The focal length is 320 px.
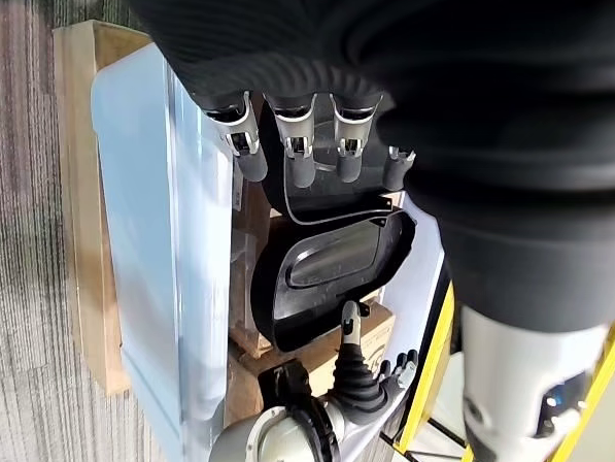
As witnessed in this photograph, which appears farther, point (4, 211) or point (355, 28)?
point (4, 211)

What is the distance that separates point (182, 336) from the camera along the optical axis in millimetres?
242

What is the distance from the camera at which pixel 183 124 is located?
0.663ft

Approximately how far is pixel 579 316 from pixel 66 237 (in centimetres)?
69.8

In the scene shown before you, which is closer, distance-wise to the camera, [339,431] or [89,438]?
[339,431]

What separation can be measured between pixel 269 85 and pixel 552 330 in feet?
0.273

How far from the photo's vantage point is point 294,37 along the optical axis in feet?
0.206

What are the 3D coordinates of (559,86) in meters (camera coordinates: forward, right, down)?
(0.041, 0.032, -0.018)

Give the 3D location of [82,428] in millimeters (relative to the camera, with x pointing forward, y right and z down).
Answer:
(710, -495, 437)

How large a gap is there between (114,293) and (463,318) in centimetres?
54.8

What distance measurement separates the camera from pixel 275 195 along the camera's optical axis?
32.7cm

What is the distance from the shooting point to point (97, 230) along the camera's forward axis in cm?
47.2

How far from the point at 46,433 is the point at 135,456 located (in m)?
0.258

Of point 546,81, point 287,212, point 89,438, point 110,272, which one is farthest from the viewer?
point 89,438

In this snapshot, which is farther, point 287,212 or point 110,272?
point 110,272

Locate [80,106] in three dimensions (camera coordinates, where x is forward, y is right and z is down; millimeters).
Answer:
(447, -299, -163)

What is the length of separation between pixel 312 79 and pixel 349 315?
275mm

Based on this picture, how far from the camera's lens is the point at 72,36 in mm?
441

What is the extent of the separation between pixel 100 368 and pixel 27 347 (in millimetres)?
171

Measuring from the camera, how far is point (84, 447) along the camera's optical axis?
725mm

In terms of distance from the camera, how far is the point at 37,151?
0.533m

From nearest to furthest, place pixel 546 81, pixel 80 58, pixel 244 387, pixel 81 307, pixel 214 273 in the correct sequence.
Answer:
pixel 546 81, pixel 214 273, pixel 244 387, pixel 80 58, pixel 81 307

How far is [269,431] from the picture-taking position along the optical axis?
0.705 ft
